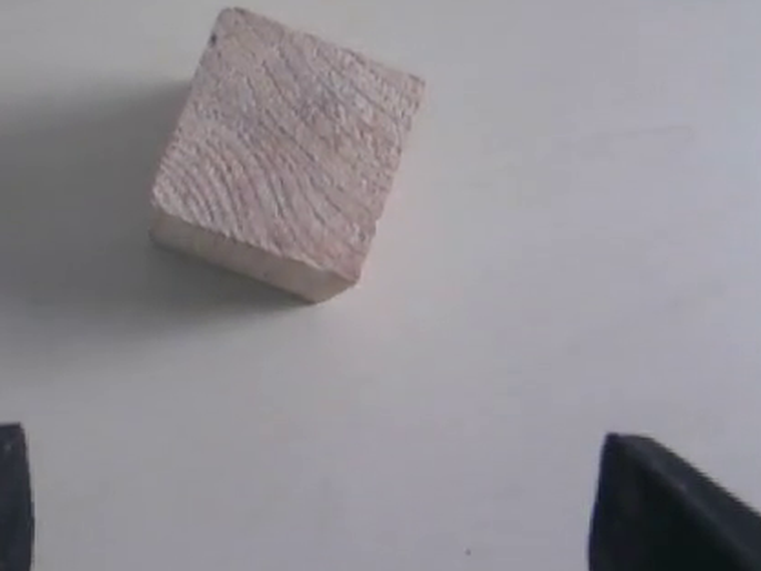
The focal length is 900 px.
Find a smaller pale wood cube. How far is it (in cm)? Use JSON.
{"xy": [278, 165], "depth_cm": 19.8}
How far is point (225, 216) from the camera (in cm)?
19.4
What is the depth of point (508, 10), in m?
0.269
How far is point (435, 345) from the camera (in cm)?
25.0
